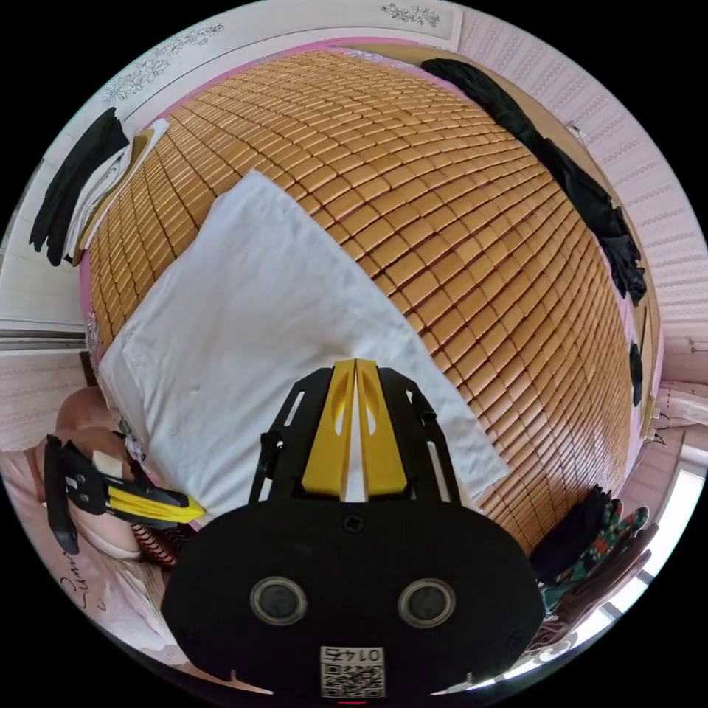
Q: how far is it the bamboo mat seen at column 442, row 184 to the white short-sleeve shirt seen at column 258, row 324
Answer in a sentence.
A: A straight line from the bamboo mat seen at column 442, row 184 to the white short-sleeve shirt seen at column 258, row 324 would be 28 centimetres long.
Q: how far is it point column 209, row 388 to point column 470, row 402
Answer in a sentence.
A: A straight line from point column 209, row 388 to point column 470, row 402 would be 28 centimetres long.
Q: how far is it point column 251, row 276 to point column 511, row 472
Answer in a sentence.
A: A straight line from point column 251, row 276 to point column 511, row 472 would be 41 centimetres long.
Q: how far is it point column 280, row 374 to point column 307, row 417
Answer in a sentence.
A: A straight line from point column 280, row 374 to point column 307, row 417 would be 12 centimetres long.
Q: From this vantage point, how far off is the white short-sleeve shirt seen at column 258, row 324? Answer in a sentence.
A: The white short-sleeve shirt seen at column 258, row 324 has a depth from the camera of 18 centimetres.
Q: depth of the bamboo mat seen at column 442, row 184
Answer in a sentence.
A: The distance between the lens and the bamboo mat seen at column 442, row 184 is 19 centimetres.
